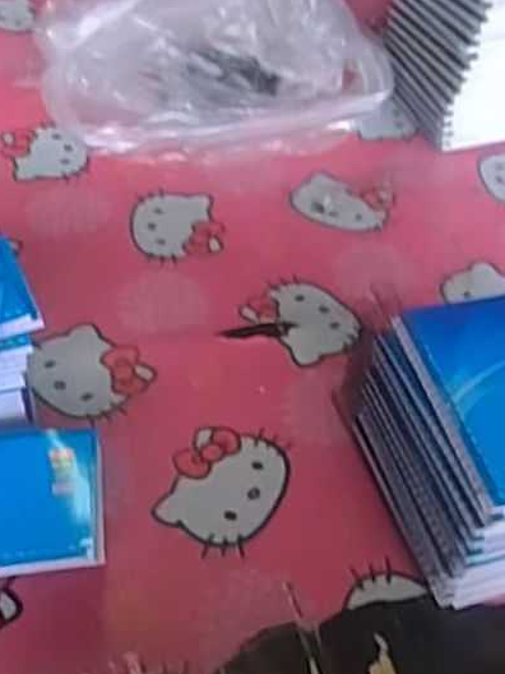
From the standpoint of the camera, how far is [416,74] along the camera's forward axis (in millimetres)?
826

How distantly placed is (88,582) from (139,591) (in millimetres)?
30

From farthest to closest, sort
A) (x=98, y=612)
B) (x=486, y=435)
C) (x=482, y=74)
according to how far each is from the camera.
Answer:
(x=482, y=74)
(x=98, y=612)
(x=486, y=435)

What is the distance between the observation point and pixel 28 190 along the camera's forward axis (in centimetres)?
74.8

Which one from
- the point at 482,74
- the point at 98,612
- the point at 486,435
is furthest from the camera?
the point at 482,74

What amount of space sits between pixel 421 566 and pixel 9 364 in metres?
0.267

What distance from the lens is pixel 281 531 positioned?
54.4cm

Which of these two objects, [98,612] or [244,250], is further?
[244,250]

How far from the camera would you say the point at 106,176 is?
0.762 m

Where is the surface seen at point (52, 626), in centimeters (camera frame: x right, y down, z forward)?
(-10.9, 15.7, 49.6)

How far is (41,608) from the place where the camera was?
0.502 meters

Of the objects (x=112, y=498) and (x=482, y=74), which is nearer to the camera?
(x=112, y=498)

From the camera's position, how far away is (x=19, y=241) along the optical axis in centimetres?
70.7

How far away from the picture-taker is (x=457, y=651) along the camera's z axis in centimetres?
50.0

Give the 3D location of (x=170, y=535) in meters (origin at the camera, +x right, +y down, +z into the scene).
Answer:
(-0.049, 0.117, 0.536)

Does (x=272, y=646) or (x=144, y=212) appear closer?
(x=272, y=646)

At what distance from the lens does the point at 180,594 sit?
51.1 cm

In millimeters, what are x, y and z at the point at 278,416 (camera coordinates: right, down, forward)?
(18, 53, 600)

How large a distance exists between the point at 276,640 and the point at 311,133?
18.30 inches

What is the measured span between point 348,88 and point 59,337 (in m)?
0.423

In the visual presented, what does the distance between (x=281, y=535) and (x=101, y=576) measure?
4.25 inches

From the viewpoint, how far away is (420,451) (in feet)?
1.645

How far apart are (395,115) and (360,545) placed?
0.473 m
